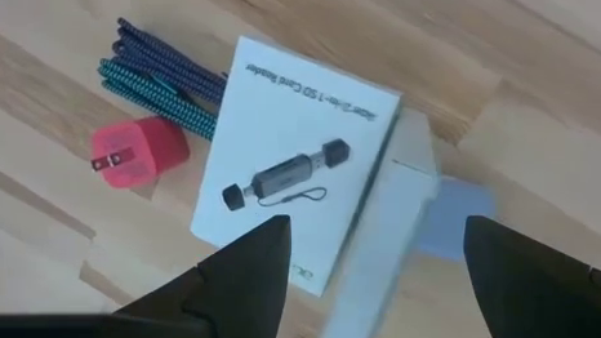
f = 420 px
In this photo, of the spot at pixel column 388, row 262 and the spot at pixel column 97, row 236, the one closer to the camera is the spot at pixel column 388, row 262.
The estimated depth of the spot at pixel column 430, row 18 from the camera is 21.0 cm.
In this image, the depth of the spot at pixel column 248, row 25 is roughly 23.6 cm.
